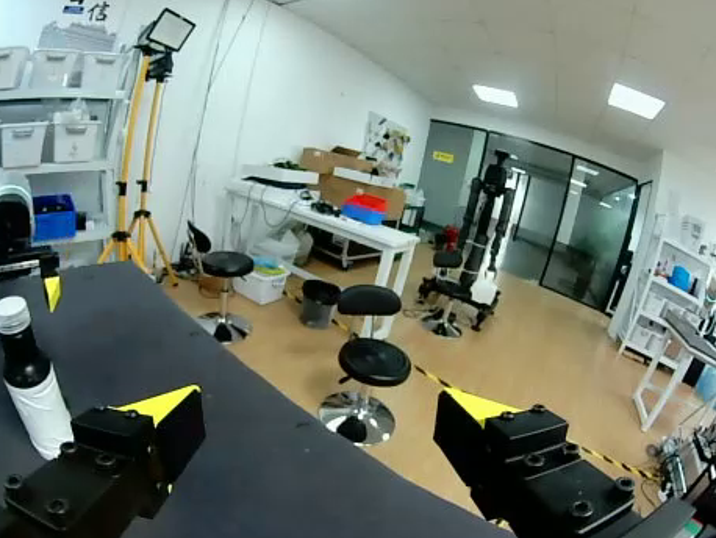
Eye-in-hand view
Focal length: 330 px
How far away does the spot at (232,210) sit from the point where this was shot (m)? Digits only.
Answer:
2.73
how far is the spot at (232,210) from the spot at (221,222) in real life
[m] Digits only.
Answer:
0.19
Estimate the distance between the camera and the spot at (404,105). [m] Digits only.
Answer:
4.46
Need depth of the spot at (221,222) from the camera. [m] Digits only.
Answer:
2.82
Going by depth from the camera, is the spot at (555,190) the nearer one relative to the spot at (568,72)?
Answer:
no
